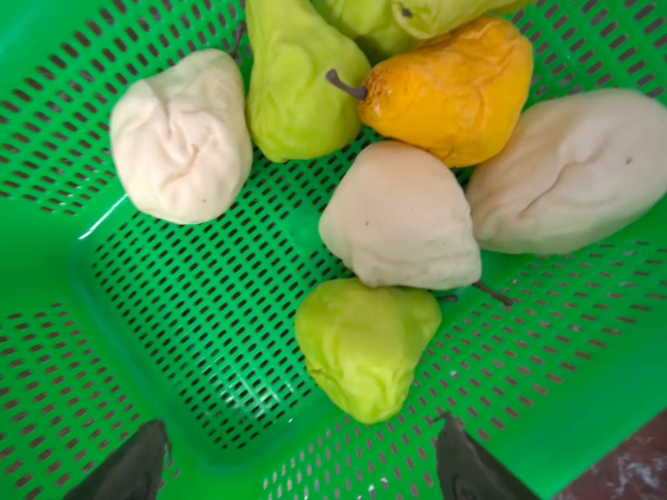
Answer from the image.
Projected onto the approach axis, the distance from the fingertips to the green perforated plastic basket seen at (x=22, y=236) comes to 4 inches.
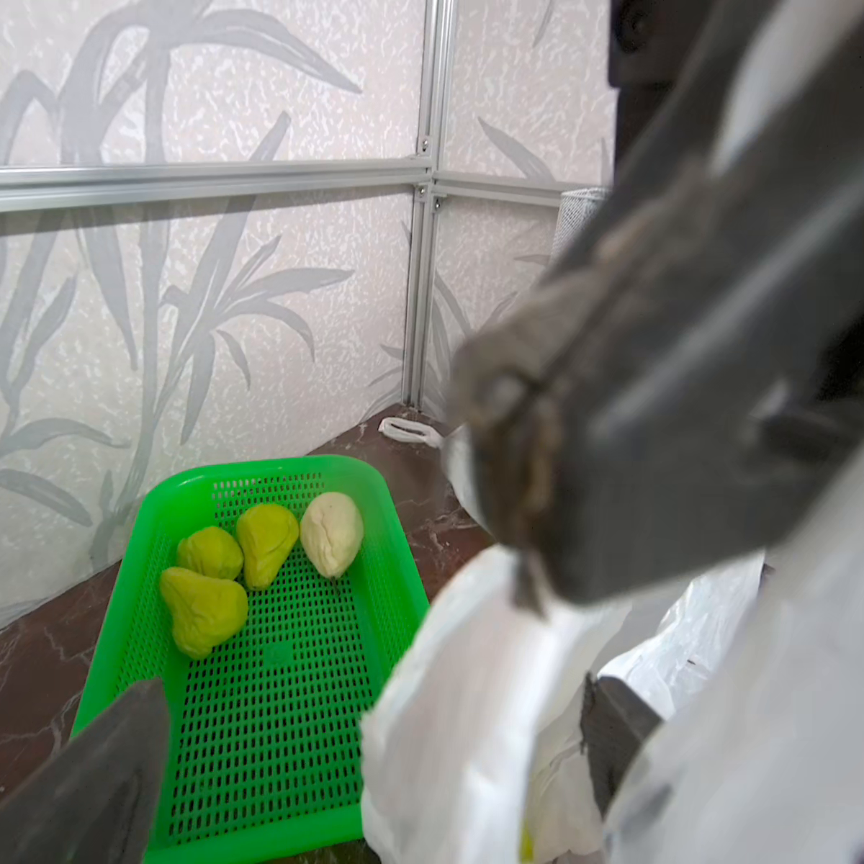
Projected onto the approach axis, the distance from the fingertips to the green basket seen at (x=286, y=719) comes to 8 inches.
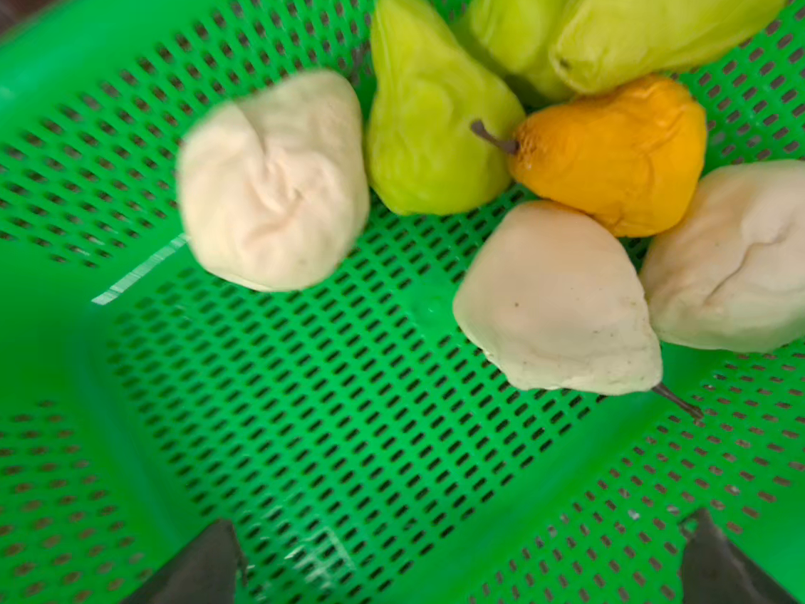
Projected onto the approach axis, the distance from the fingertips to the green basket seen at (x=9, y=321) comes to 4 inches.
